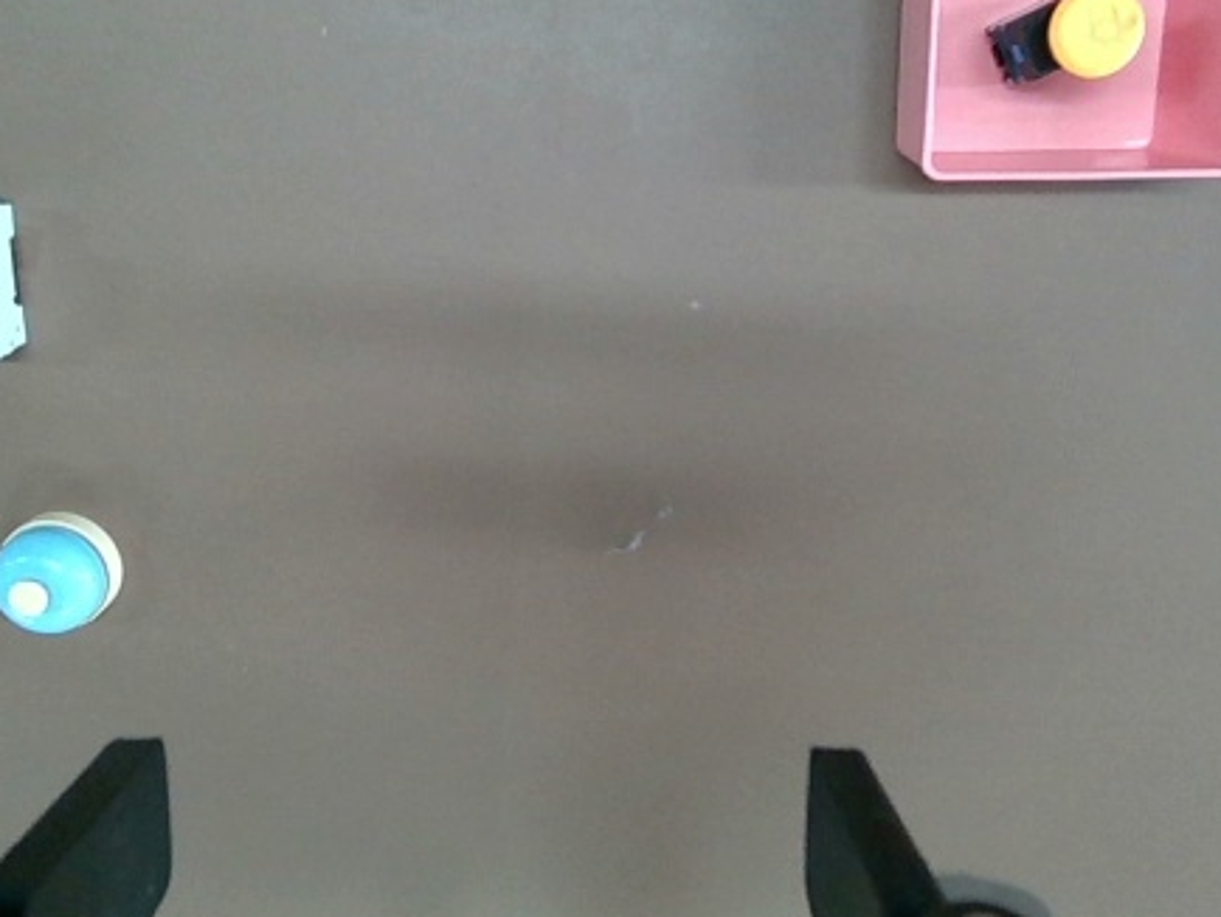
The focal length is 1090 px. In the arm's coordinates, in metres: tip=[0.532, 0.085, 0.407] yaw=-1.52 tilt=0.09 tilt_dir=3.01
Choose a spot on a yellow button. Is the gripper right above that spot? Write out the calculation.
Yellow button: pixel (1098, 23)
Where the gripper would land: (554, 328)
Offset right in the picture: about 0.232 m
Offset up in the picture: about 0.141 m
Picture right, in the arm's axes = (cos(yaw), sin(yaw)) = (cos(-1.52), sin(-1.52)) = (0.051, -0.999)
Picture up, in the arm's axes = (-sin(yaw), cos(yaw)) = (0.999, 0.051)
Move = offset right * picture right + offset up * picture up = 0.232 * (0.051, -0.999) + 0.141 * (0.999, 0.051) = (0.153, -0.225) m
Target = tip + move = (0.532, 0.085) + (0.153, -0.225) = (0.685, -0.140) m
Length of the move = sqrt(0.153^2 + (-0.225)^2) = 0.272 m
Lined up (within 0.02 m)? 0.272 >= 0.02, so no
